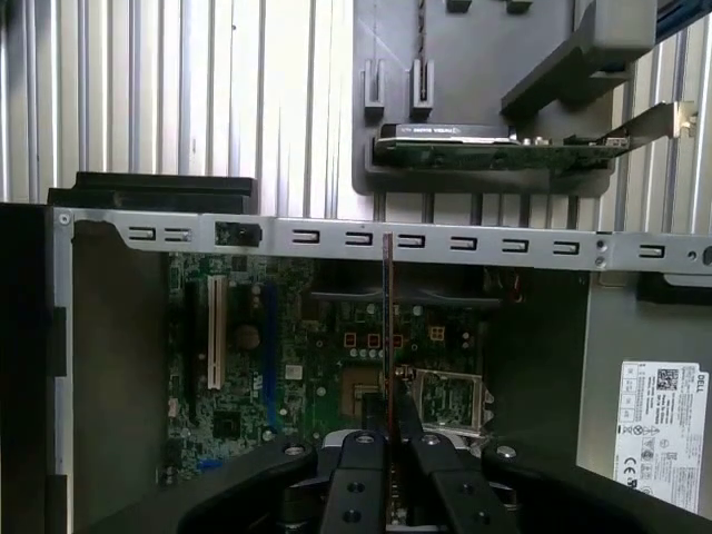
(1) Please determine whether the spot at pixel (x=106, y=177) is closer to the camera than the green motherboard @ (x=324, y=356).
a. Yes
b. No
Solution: a
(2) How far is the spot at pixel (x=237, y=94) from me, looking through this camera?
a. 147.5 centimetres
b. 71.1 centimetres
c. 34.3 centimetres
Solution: c
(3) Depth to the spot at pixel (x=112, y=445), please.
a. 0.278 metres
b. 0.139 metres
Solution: a
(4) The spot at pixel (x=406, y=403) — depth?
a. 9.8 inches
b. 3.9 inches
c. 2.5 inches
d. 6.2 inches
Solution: d
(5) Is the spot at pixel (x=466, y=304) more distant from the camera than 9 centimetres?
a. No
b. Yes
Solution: b
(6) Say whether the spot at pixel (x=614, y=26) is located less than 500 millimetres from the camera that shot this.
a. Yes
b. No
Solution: a
